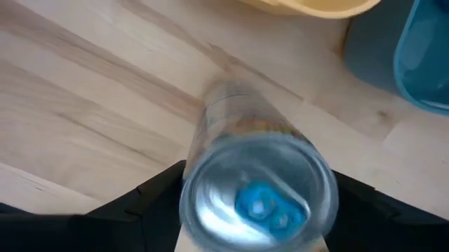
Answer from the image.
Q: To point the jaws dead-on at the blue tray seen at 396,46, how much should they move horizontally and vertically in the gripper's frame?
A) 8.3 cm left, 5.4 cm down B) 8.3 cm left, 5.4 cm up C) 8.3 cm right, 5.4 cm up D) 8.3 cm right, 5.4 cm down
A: C)
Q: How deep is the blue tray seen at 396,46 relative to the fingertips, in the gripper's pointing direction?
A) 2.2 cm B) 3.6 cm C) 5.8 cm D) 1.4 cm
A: B)
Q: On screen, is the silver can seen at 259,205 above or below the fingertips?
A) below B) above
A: A)
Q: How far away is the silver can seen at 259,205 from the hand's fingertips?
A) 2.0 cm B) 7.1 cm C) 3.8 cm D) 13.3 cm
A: C)
